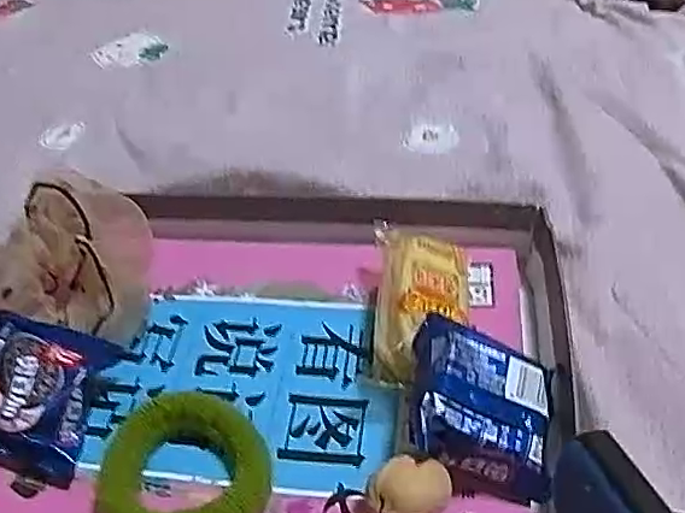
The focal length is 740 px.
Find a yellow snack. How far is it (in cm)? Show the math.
Pixel: (420, 298)
Opposite edges: (374, 305), (468, 311)
Apparent size = √((468 − 374)² + (311 − 305)²) = 94 px
Actual size ≈ 4.5 cm
Depth = focal length × actual size / apparent size = 740 × 4.5 / 94 = 35.4 cm
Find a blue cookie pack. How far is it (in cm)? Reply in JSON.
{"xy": [25, 395], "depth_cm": 32.8}
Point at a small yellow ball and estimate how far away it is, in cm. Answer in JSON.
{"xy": [410, 493], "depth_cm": 26.6}
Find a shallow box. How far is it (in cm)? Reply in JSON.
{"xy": [557, 353], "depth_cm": 32.4}
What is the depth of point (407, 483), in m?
0.268
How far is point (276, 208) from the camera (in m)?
0.428
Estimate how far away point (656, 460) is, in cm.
28.1
